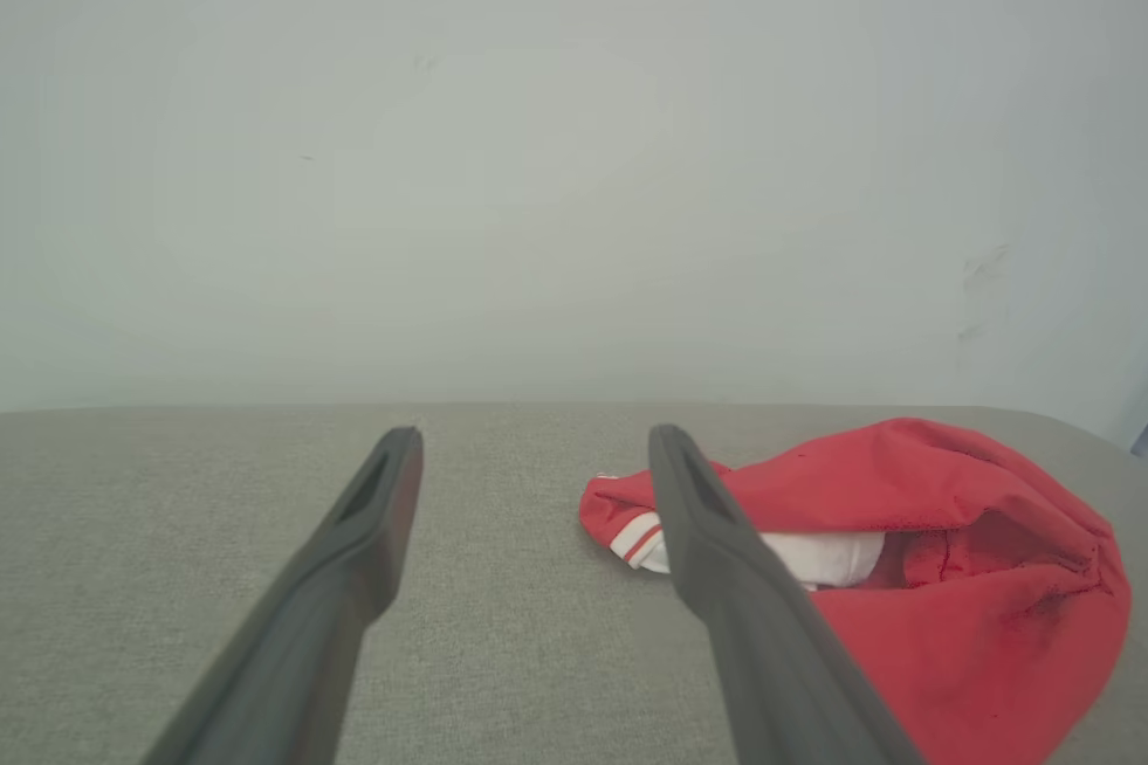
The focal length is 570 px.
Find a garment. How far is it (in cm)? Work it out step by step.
Location: (977, 624)
Opposite edges: (861, 429), (1075, 721)
Apparent size = √((1075 − 861)² + (721 − 429)²) = 362 px
Physical size ≈ 16.1 cm
Distance = focal length × physical size / apparent size = 570 × 16.1 / 362 = 25.4 cm
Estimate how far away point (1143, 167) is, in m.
0.715
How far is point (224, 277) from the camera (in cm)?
56.6
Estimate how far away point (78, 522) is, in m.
0.298
